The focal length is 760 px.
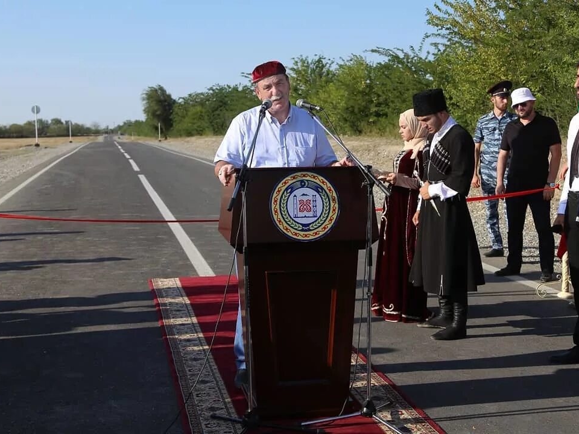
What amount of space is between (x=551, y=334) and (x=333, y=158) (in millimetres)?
2641

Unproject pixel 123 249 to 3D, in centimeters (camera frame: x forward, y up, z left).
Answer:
(1042, -44, 228)

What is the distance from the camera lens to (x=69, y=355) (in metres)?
5.55

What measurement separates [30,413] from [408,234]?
11.0 ft

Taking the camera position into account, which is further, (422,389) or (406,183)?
(406,183)

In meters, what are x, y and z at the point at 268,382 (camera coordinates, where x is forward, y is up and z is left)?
(4.06, -0.89, 0.11)

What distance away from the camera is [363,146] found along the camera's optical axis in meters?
29.8

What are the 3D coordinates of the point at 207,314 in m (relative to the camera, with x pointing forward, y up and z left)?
(6.62, -0.85, 0.72)

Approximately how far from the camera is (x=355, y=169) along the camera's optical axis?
13.0 ft

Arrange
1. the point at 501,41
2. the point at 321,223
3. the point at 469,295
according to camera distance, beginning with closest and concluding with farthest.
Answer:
1. the point at 321,223
2. the point at 469,295
3. the point at 501,41

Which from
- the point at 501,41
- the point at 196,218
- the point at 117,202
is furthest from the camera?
the point at 501,41

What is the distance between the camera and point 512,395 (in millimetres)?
4679

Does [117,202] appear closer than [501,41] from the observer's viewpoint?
Yes

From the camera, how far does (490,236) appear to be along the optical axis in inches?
380

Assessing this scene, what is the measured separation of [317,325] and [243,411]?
0.75m

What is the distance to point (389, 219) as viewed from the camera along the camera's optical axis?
6.56 meters

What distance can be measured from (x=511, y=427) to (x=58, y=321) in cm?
398

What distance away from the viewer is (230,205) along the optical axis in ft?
12.1

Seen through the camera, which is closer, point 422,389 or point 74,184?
point 422,389

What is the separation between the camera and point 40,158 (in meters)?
40.6

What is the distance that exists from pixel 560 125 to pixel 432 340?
1457cm

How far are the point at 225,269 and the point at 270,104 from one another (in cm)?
506

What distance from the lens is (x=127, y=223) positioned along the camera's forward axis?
12987mm
